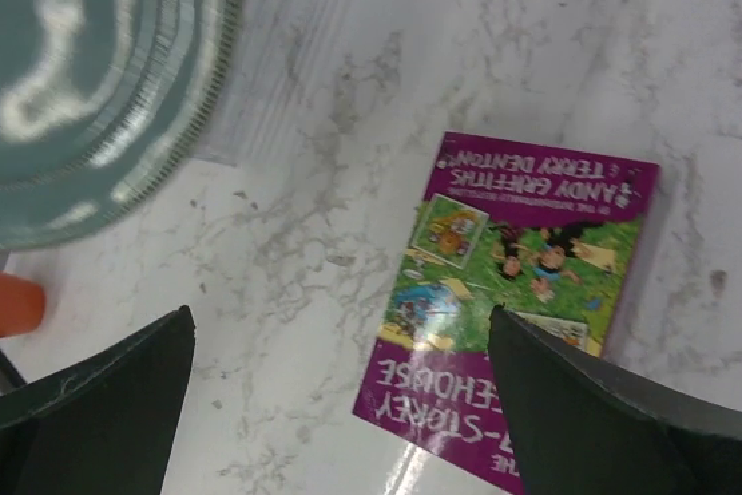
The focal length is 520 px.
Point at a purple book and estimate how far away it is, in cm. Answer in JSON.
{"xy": [528, 228], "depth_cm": 30.9}
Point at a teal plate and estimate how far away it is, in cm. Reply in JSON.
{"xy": [79, 42], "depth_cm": 22.0}
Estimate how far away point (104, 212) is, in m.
0.222
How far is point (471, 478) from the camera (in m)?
0.325
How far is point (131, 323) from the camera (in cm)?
52.2
